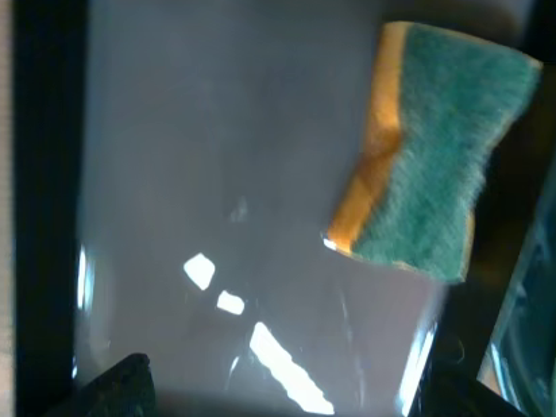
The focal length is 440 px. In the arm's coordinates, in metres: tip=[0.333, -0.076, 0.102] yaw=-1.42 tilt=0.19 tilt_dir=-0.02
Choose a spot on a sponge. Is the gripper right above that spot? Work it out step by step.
Sponge: pixel (454, 81)
Going straight down, the gripper lands at: (279, 234)
Offset right in the picture ≈ 0.062 m
Offset up in the picture ≈ 0.065 m
Picture right, in the arm's axes = (cos(yaw), sin(yaw)) = (cos(-1.42), sin(-1.42)) = (0.150, -0.989)
Picture up, in the arm's axes = (-sin(yaw), cos(yaw)) = (0.989, 0.150)
Move = offset right × picture right + offset up × picture up = 0.062 × (0.150, -0.989) + 0.065 × (0.989, 0.150) = (0.074, -0.052) m
Goal = tip + move = (0.333, -0.076) + (0.074, -0.052) = (0.407, -0.128) m
Distance to move = √(0.074² + (-0.052)²) = 0.090 m
Lined up (within 0.02 m)? 0.090 ≥ 0.02, so no
